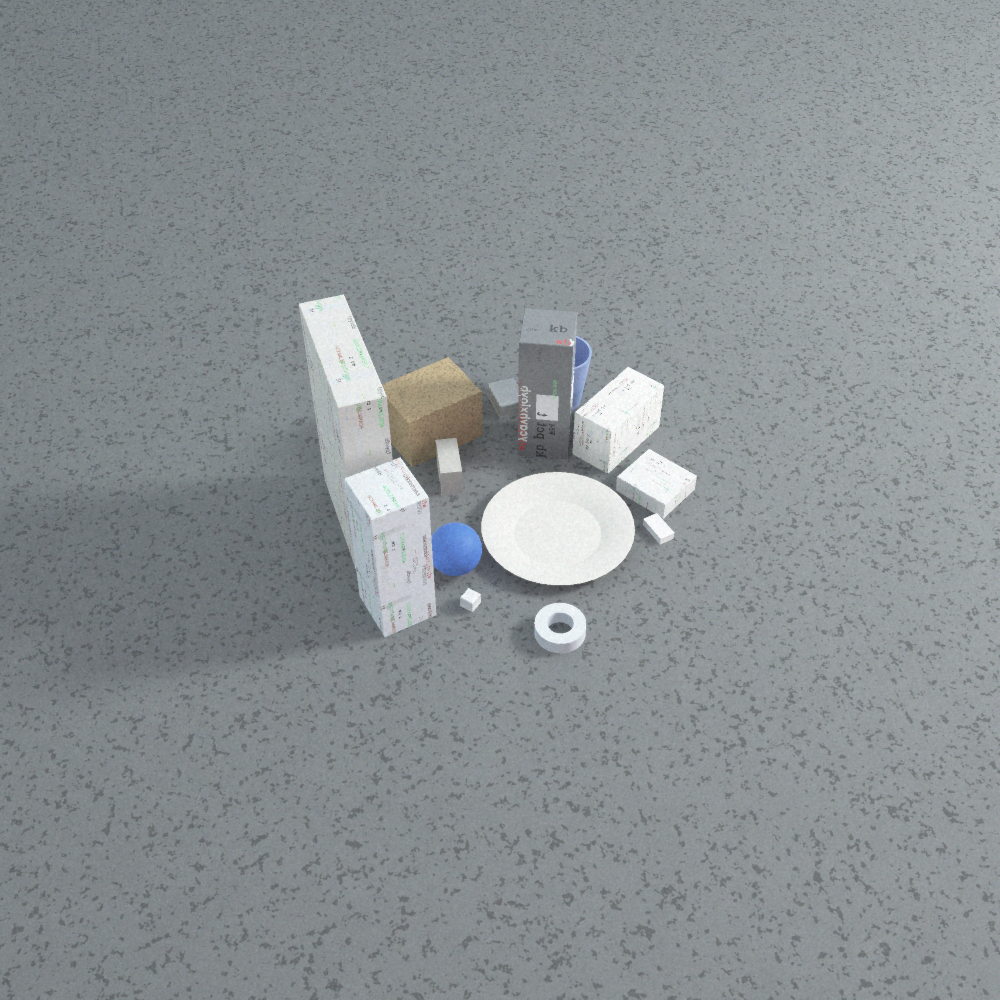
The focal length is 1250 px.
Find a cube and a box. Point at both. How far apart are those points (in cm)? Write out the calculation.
Cube: at (470, 600), depth ≈ 151.1 cm
Box: at (392, 545), depth ≈ 139.1 cm
Gap across the image ≈ 11.0 cm
Depth gap = 151.1 − 139.1 = 12.0 cm
Total distance = √(gap across the image² + depth gap²) = √(11.0² + 12.0²) = 16.3 cm
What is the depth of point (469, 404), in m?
1.68
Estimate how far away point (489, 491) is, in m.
1.66
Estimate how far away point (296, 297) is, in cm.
195.8
